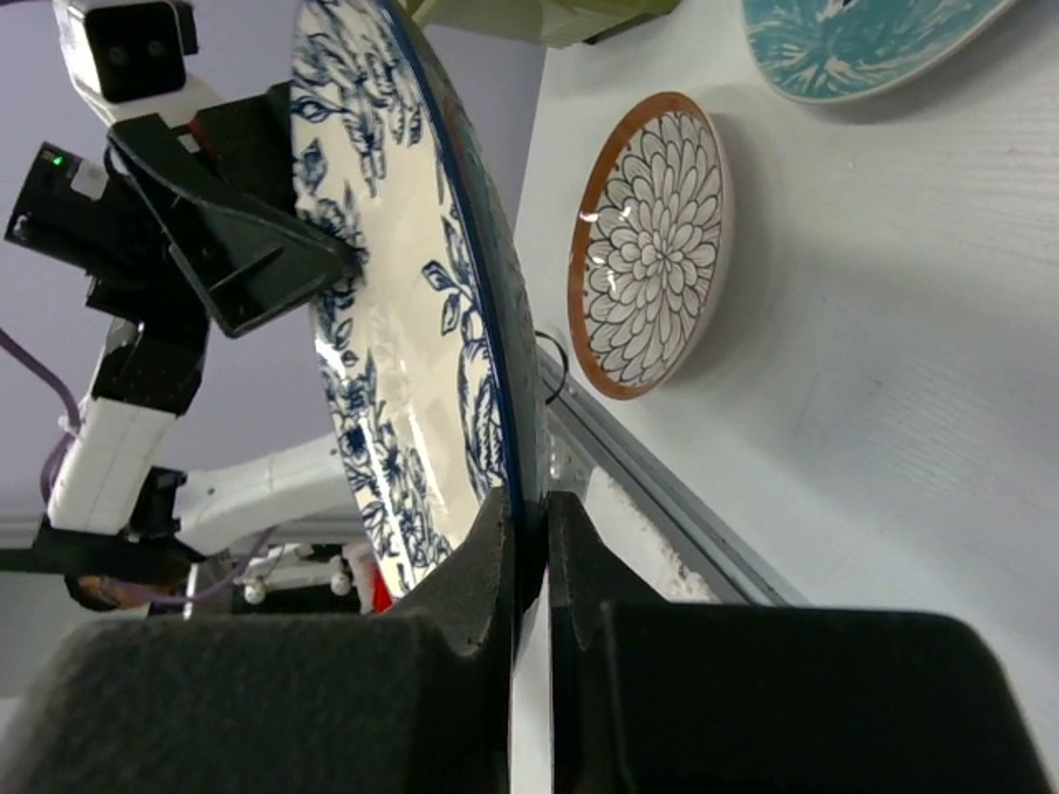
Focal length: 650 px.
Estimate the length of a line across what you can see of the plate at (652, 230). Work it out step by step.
Physical size ≈ 19.4 cm
Edges: (625, 399), (676, 94)
Apparent size = √((676 - 625)² + (399 - 94)²) = 309 px
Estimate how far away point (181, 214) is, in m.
0.283
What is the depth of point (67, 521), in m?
0.509
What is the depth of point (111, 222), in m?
0.334
